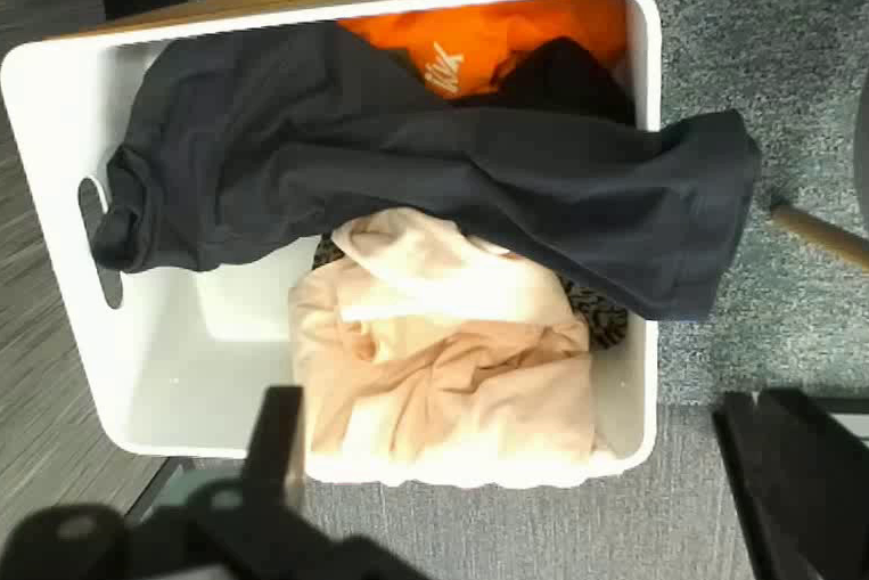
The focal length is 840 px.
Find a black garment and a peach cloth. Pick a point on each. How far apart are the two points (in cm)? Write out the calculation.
Black garment: pixel (380, 154), depth ≈ 53.9 cm
Peach cloth: pixel (439, 376), depth ≈ 58.0 cm
Offset across the image ≈ 15.3 cm
Depth offset = 58.0 − 53.9 = 4.1 cm
Distance = √(offset across the image² + depth offset²) = √(15.3² + 4.1²) = 15.8 cm
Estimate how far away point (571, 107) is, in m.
0.503
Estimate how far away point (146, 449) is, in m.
0.627
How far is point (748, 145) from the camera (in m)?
0.429
